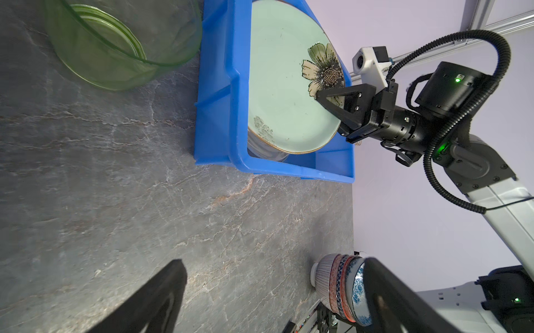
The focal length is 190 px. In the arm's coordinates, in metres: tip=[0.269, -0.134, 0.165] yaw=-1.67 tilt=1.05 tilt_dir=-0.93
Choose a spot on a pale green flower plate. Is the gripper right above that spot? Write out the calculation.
Pale green flower plate: pixel (295, 67)
Going straight down, the gripper lands at: (145, 234)
Offset right in the image ≈ 0.151 m
Offset up in the image ≈ 0.214 m
Image right, in the arm's axes = (cos(yaw), sin(yaw)) = (cos(-1.67), sin(-1.67)) = (-0.099, -0.995)
Image up, in the arm's axes = (-sin(yaw), cos(yaw)) = (0.995, -0.099)
Move = offset right × image right + offset up × image up = 0.151 × (-0.099, -0.995) + 0.214 × (0.995, -0.099) = (0.198, -0.171) m
New position = tip + move = (0.269, -0.134) + (0.198, -0.171) = (0.467, -0.305) m
Length of the move = √(0.198² + (-0.171)²) = 0.262 m
Lined up (within 0.02 m)? 0.262 ≥ 0.02, so no
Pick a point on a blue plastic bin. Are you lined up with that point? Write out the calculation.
Blue plastic bin: pixel (221, 130)
Going straight down, the gripper lands at: (145, 234)
Offset right in the image ≈ 0.037 m
Offset up in the image ≈ 0.097 m
Image right, in the arm's axes = (cos(yaw), sin(yaw)) = (cos(-1.67), sin(-1.67)) = (-0.099, -0.995)
Image up, in the arm's axes = (-sin(yaw), cos(yaw)) = (0.995, -0.099)
Move = offset right × image right + offset up × image up = 0.037 × (-0.099, -0.995) + 0.097 × (0.995, -0.099) = (0.093, -0.046) m
New position = tip + move = (0.269, -0.134) + (0.093, -0.046) = (0.362, -0.180) m
Length of the move = √(0.093² + (-0.046)²) = 0.104 m
Lined up (within 0.02 m)? 0.104 ≥ 0.02, so no
